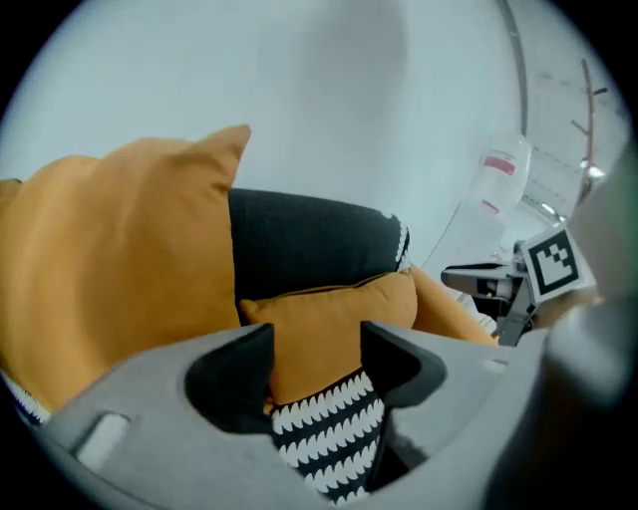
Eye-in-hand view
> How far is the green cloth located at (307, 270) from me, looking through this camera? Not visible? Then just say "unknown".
unknown
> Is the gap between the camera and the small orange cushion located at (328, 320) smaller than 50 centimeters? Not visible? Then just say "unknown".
yes
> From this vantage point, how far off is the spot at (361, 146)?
24.6 centimeters
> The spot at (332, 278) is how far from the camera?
28.2 centimeters
